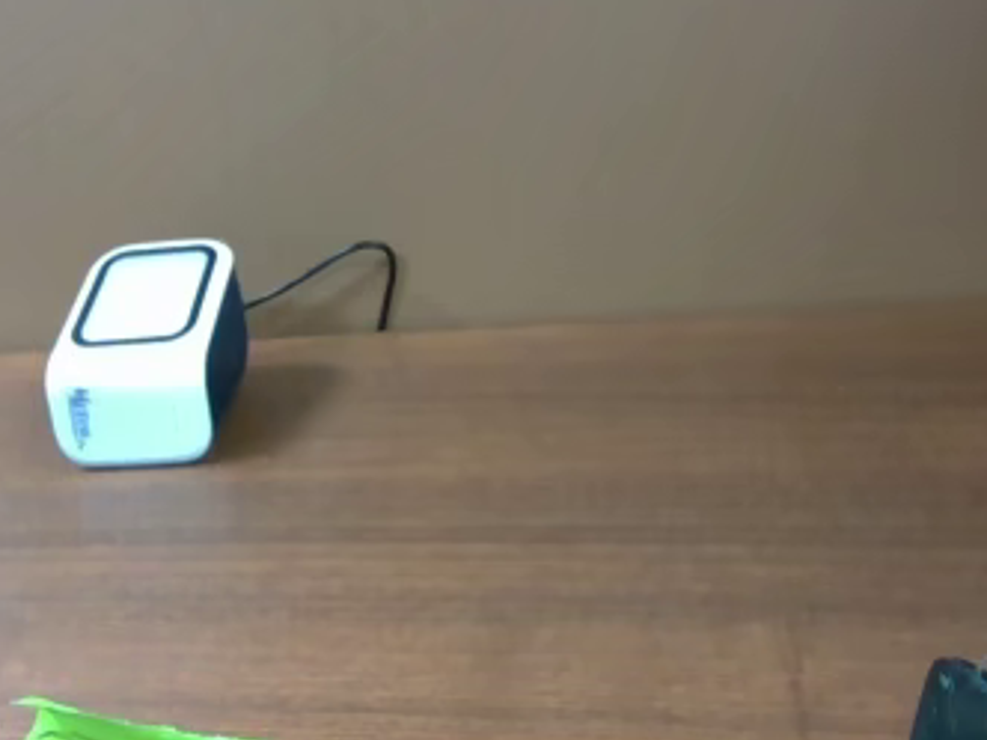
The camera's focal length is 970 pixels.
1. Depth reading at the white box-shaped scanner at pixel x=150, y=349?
19.8 inches
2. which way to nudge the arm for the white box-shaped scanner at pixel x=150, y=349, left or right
Left
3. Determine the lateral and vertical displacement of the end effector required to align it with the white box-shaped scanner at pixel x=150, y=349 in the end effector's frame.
6.2 inches left, then 5.4 inches down
